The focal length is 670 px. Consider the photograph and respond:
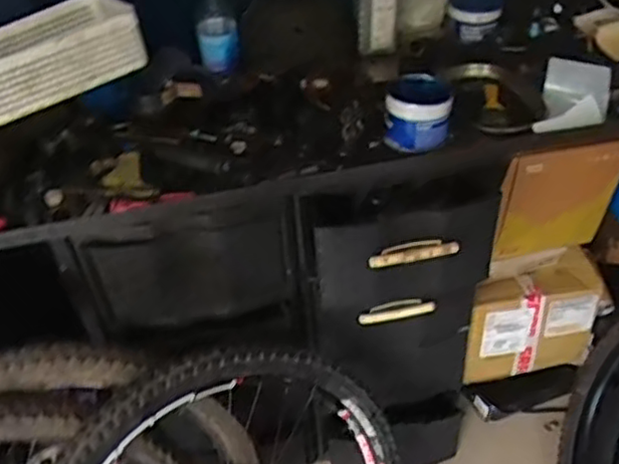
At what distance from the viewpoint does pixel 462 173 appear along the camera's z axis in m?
1.17

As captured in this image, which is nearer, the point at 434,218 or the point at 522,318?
the point at 434,218

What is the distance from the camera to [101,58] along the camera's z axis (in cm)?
97.2

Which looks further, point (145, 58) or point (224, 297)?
point (224, 297)

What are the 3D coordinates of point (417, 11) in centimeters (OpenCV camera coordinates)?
(21.5, -43.8, 133.6)

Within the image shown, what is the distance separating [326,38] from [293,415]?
738mm

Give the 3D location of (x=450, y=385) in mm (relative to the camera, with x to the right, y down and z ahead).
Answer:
(317, 344, 1509)

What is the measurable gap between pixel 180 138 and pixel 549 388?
109.8 centimetres

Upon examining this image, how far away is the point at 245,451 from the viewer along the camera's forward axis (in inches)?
47.64

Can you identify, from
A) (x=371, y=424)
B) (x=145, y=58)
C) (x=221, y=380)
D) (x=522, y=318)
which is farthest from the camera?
(x=522, y=318)

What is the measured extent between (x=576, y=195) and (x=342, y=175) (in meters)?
0.52

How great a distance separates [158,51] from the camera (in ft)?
3.98

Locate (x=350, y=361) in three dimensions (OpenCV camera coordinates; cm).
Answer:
(8.3, 26.4, 137.4)

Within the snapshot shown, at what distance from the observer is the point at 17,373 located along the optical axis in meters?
1.02

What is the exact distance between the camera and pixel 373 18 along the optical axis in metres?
1.28

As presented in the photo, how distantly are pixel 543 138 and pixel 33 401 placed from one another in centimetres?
91.1

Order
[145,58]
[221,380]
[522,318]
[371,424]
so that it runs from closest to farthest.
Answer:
[145,58]
[221,380]
[371,424]
[522,318]

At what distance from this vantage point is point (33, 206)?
3.230 feet

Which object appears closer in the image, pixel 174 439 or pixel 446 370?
pixel 174 439

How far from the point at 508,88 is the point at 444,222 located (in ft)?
1.05

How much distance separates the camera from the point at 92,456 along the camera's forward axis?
1.00 metres

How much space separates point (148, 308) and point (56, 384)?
0.19m

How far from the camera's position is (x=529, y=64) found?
1292 millimetres
